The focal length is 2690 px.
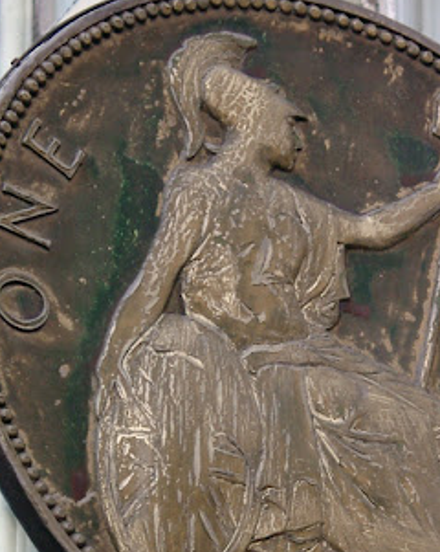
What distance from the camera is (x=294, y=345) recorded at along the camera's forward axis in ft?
16.4

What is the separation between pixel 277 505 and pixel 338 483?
17 centimetres

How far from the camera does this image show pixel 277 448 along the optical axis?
4875 millimetres

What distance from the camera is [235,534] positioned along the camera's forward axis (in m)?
4.68

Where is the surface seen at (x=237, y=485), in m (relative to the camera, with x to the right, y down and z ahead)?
(0.03, 0.37, 4.74)

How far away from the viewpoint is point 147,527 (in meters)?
4.63

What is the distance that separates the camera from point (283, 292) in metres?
5.03

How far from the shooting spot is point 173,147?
16.6 feet

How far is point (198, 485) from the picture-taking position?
4.71m

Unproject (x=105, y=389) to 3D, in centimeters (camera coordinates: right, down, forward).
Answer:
(-20, 20, 474)

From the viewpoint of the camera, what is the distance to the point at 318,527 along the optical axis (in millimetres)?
4790

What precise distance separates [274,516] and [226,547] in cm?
13

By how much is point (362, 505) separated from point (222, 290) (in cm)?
47

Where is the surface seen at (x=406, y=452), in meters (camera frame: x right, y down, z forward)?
(0.34, 0.32, 4.94)

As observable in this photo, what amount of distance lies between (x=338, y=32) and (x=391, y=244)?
44cm

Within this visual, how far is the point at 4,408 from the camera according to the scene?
4.61 m

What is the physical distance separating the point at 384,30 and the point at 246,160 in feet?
1.42

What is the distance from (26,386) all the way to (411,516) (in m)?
0.75
